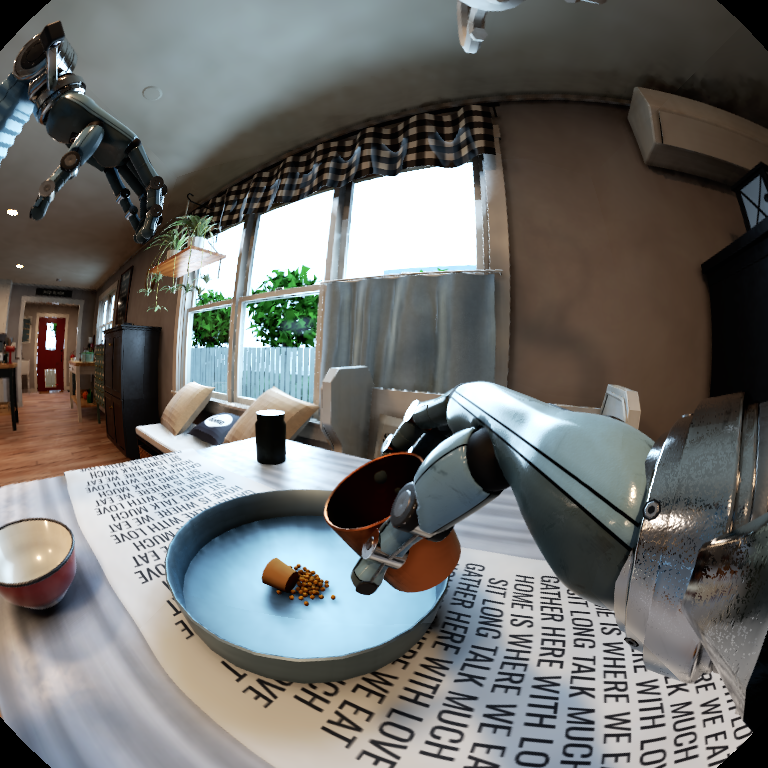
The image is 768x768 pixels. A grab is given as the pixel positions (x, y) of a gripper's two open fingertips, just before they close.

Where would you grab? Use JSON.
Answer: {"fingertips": [[276, 595], [299, 566]]}

